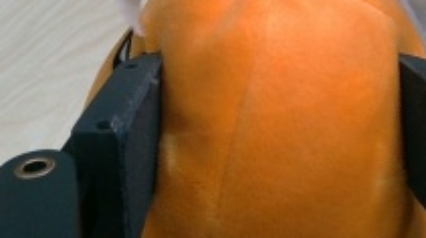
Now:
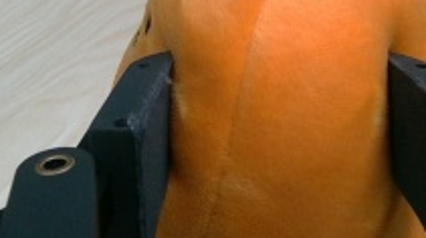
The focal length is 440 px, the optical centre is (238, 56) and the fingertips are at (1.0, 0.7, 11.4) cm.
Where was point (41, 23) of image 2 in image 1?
[2, 41]
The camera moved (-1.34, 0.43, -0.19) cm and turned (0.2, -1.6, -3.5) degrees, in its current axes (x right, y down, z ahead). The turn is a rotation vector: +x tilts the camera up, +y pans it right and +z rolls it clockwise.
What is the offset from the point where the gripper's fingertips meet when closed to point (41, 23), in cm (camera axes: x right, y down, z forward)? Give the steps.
In image 1: (2, 41)
Lens distortion: small
Without the rotation = (2, 41) rotated by (-0.2, 1.6, 3.5) degrees = (19, 29)
Shift in x = 19 - 41 = -22 px
Pixels from centre = 19 - 238 = -219 px
Depth = (focal length · move right - pixels from centre · move ahead) / shift = (440 · (-1.34) - (-219) · (-0.19)) / (-22) = (-589.6 - 41.61) / (-22) = -631.21 / (-22) = 28.7 cm
Right of the camera = (x - centre x) · depth / focal length = (41 - 238) · 28.7 / 440 = -12.8 cm
Down from the camera = (y - centre y) · depth / focal length = (23 - 56) · 28.7 / 440 = -2.2 cm
From the fingertips = (right, down, depth) - fingertips = (-12.8, -2.2, 28.7) - (1.0, 0.7, 11.4) = (-13.8, -2.9, 17.3) cm
Between the fingers? no
